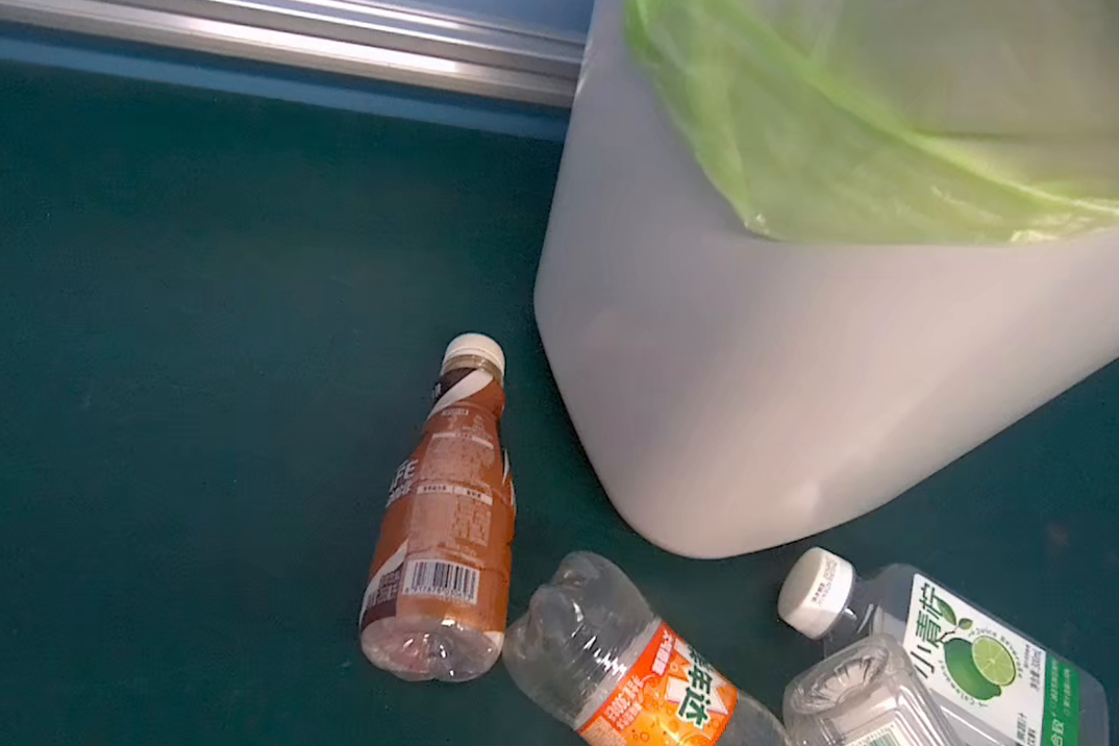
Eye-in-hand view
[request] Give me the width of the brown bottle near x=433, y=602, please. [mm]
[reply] 52 millimeters or so.
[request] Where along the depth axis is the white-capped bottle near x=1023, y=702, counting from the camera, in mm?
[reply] About 328 millimeters from the camera.
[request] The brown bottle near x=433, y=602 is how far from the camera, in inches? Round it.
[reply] Looks like 10 inches.
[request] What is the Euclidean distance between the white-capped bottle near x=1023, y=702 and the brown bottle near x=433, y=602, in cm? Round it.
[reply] I get 28 centimeters.
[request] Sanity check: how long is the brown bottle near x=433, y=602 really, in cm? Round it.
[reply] It's about 15 centimeters long.
